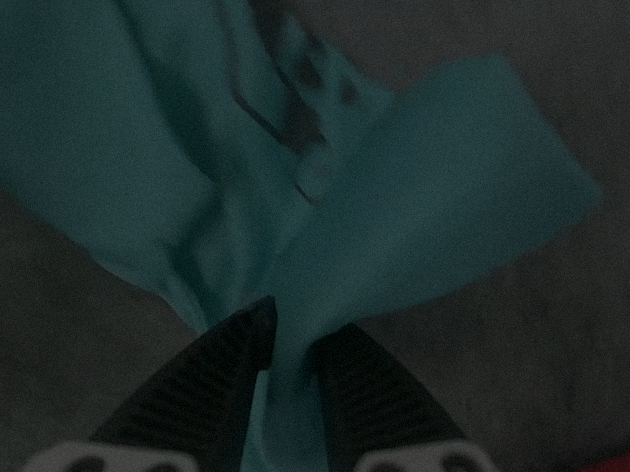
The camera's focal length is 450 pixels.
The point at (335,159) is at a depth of 19.0 centimeters.
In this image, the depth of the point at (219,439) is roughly 8.2 centimeters.
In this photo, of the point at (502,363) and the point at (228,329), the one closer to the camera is the point at (228,329).
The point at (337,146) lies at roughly 19.1 centimeters from the camera.
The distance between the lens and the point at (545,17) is 20.1 centimeters.
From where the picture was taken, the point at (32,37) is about 18.2 centimeters away.
